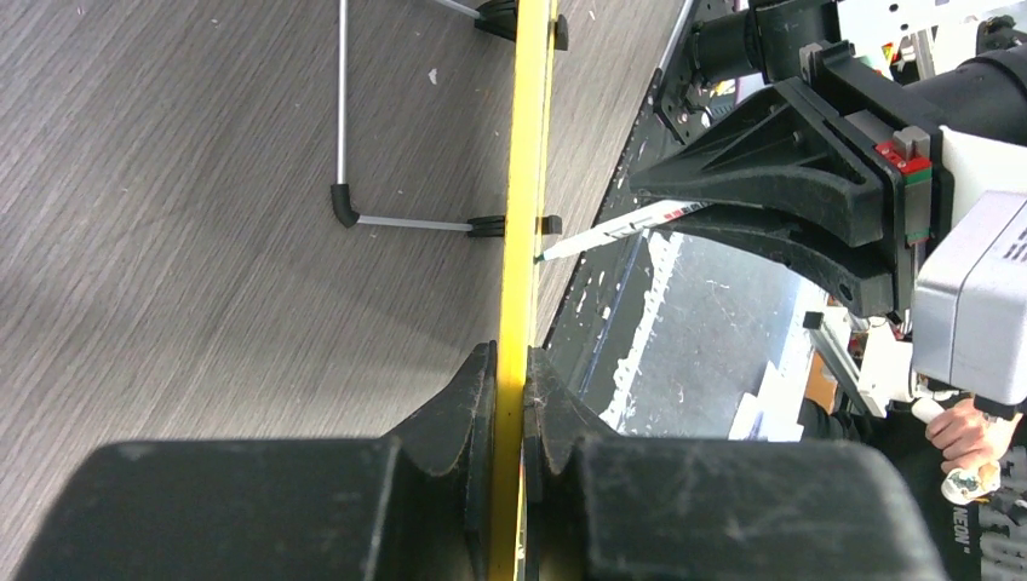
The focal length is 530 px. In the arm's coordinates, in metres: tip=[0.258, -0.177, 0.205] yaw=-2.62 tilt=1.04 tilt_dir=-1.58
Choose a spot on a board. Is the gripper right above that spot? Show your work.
Board: pixel (529, 184)
Where the gripper would land: (285, 315)
Gap right in the picture ≈ -0.021 m (measured parallel to the ground, though from here the point appears right of the landing spot)
Gap up in the picture ≈ 0.041 m
Picture right, in the arm's axes = (cos(yaw), sin(yaw)) = (cos(-2.62), sin(-2.62)) = (-0.867, -0.498)
Picture up, in the arm's axes = (-sin(yaw), cos(yaw)) = (0.498, -0.867)
Move = gap right × picture right + gap up × picture up = -0.021 × (-0.867, -0.498) + 0.041 × (0.498, -0.867) = (0.039, -0.025) m
Goal = tip + move = (0.258, -0.177) + (0.039, -0.025) = (0.297, -0.202) m
Length of the move = √(0.039² + (-0.025)²) = 0.046 m
Lined up (within 0.02 m)? 0.046 ≥ 0.02, so no
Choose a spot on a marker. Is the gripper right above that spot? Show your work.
Marker: pixel (665, 211)
Where the gripper would land: (285, 315)
Gap right in the picture ≈ 0.121 m
Gap up in the picture ≈ 0.053 m
Picture right, in the arm's axes = (cos(yaw), sin(yaw)) = (cos(-2.62), sin(-2.62)) = (-0.867, -0.498)
Picture up, in the arm's axes = (-sin(yaw), cos(yaw)) = (0.498, -0.867)
Move = gap right × picture right + gap up × picture up = 0.121 × (-0.867, -0.498) + 0.053 × (0.498, -0.867) = (-0.079, -0.106) m
Goal = tip + move = (0.258, -0.177) + (-0.079, -0.106) = (0.179, -0.283) m
Length of the move = √((-0.079)² + (-0.106)²) = 0.132 m
Lined up (within 0.02 m)? 0.132 ≥ 0.02, so no
